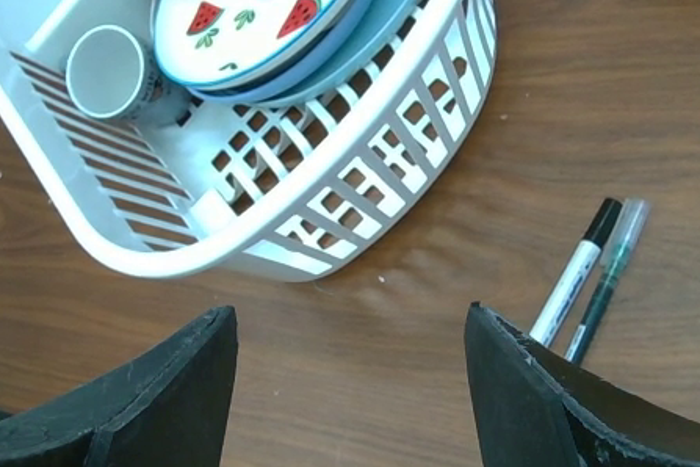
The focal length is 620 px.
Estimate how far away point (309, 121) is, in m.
0.476
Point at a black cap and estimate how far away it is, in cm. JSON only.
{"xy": [600, 228], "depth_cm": 37.3}
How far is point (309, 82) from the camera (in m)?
0.414
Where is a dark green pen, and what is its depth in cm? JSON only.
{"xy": [635, 212], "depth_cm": 37.0}
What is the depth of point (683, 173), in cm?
36.8
